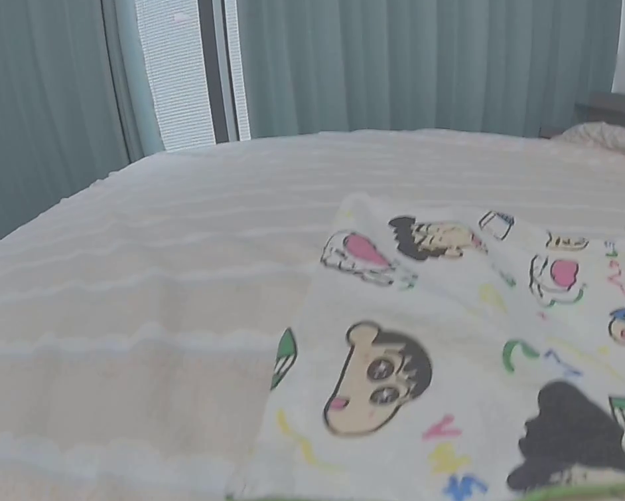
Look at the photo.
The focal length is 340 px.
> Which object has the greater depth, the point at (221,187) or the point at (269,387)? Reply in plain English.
The point at (221,187) is the farther one.
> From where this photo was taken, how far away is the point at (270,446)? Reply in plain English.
Estimated at 0.103 m.
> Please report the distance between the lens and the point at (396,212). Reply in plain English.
Roughly 0.227 m.
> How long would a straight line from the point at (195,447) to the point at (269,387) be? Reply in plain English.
About 0.040 m.
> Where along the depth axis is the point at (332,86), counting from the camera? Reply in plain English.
It's roughly 1.400 m from the lens.
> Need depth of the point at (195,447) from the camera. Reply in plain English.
I'd estimate 0.111 m.
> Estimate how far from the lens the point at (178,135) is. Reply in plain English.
It's roughly 1.568 m from the lens.
